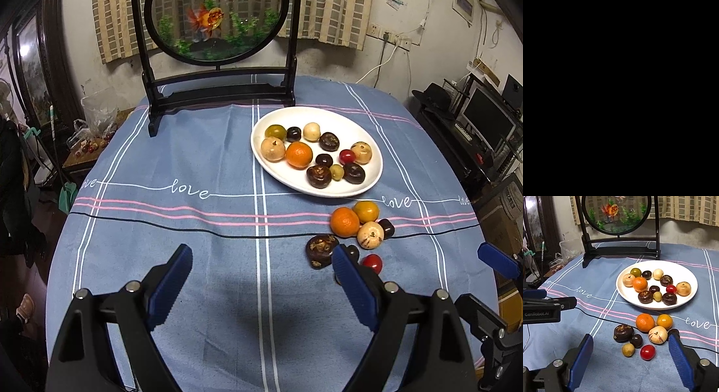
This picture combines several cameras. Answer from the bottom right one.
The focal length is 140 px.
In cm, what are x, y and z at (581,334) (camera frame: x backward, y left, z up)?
(-33.0, 10.4, -10.5)

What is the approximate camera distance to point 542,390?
8.25 inches

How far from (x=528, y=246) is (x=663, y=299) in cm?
208.7

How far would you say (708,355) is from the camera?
21.9 cm

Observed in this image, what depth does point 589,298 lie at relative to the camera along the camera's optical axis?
43.6 cm

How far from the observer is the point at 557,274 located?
0.593 metres

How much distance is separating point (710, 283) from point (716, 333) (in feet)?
0.648

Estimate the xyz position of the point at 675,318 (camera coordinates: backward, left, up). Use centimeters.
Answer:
(-31.9, -13.8, -6.2)

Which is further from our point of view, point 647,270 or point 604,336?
point 647,270

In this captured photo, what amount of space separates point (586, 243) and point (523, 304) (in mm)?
575

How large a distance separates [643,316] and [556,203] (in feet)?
5.692

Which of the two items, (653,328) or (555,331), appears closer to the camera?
(653,328)

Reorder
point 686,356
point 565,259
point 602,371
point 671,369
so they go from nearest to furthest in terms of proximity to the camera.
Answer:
point 686,356, point 671,369, point 602,371, point 565,259

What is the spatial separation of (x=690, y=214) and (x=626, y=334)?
1002mm

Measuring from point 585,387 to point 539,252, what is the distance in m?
1.843

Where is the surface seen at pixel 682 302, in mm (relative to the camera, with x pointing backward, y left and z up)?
(-319, -157, -20)

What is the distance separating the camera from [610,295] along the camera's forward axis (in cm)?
43.3

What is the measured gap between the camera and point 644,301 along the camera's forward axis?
36.3 centimetres

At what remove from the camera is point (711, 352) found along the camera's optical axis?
0.222 metres

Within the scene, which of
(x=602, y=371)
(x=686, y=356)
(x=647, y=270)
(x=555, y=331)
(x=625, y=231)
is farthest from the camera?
(x=625, y=231)

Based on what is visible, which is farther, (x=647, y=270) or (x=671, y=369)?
(x=647, y=270)

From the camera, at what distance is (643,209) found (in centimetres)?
44.9

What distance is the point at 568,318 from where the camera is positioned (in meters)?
0.377
